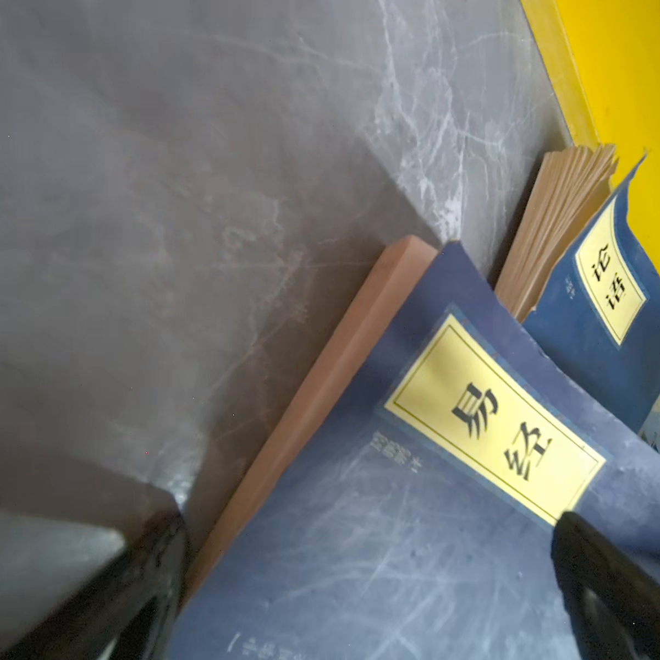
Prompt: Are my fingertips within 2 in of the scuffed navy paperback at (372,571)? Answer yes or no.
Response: Yes.

